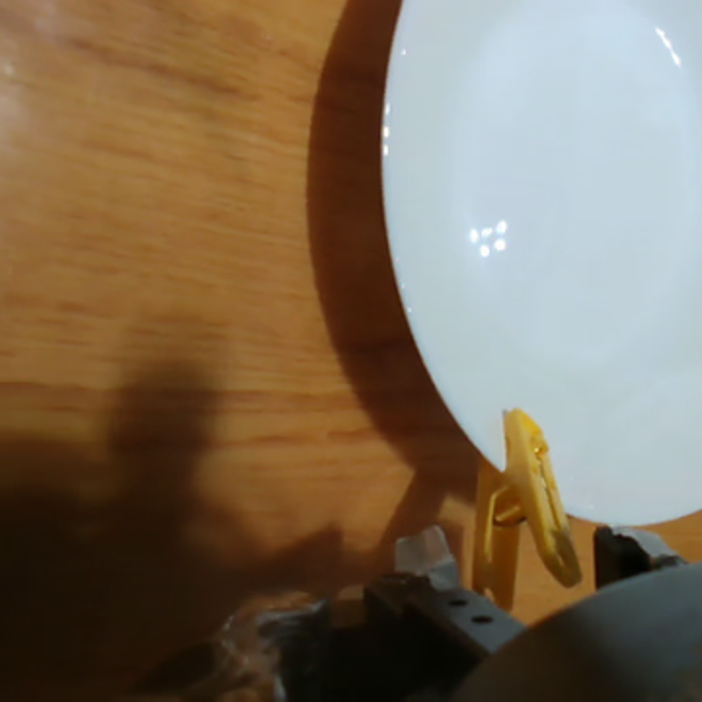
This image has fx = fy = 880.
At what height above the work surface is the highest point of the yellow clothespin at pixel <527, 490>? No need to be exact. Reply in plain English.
Measured up from the work surface, the highest point of the yellow clothespin at pixel <527, 490> is at 6 centimetres.
